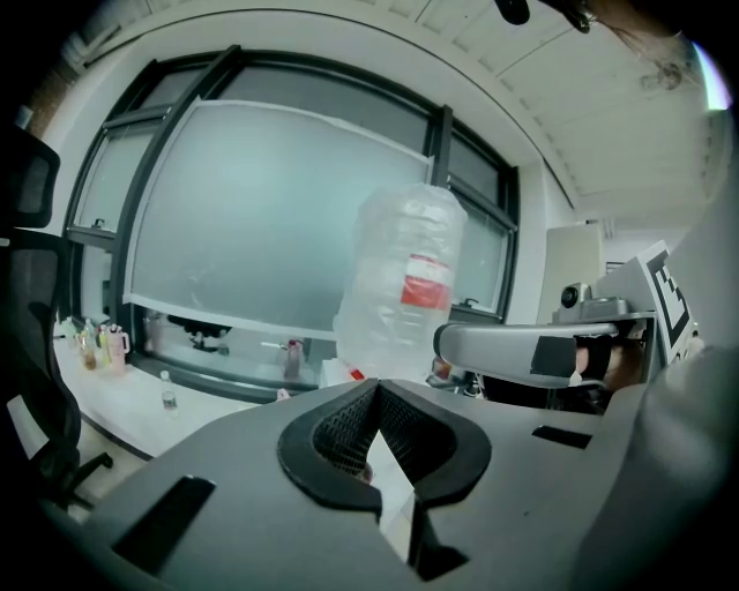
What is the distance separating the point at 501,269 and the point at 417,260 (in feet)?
4.65

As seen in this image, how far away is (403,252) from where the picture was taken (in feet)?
1.04

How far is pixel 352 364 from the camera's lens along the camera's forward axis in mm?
362

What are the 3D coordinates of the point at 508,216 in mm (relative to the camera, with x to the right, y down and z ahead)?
(1151, -663, 1190)

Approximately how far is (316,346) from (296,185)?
0.89 metres

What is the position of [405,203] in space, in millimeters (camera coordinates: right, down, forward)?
(63, -173, 308)

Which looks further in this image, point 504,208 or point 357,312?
point 504,208

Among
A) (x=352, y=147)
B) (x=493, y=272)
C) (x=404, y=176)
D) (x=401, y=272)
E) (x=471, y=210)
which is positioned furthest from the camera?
(x=493, y=272)

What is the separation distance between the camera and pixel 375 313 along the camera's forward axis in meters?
0.32

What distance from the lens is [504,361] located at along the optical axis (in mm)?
65

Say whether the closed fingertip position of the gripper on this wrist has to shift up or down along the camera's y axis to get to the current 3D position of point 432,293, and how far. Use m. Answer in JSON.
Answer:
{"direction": "up", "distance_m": 0.055}

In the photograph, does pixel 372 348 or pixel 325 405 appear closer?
pixel 325 405

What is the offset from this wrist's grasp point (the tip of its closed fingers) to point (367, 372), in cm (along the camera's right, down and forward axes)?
(-1.9, 11.3, 24.4)

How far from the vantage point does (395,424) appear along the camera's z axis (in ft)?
0.28

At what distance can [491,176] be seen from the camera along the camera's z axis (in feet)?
4.27

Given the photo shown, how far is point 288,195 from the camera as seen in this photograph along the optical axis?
75.2cm

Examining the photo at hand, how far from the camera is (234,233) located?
692 mm

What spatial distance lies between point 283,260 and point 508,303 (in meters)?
1.66

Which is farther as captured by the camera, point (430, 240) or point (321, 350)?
point (321, 350)

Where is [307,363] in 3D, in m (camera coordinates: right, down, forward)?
(-0.394, 0.418, 0.985)

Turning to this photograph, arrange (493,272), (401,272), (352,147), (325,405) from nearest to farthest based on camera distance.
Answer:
(325,405), (401,272), (352,147), (493,272)

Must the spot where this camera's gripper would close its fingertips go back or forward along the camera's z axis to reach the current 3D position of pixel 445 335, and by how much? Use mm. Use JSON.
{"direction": "back", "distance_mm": 24}

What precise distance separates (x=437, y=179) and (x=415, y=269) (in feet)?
3.03

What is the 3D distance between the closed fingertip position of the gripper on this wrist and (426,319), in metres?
0.25

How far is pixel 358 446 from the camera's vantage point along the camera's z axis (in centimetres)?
8.2

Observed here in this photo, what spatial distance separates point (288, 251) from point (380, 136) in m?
0.89

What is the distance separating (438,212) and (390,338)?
26.6 centimetres
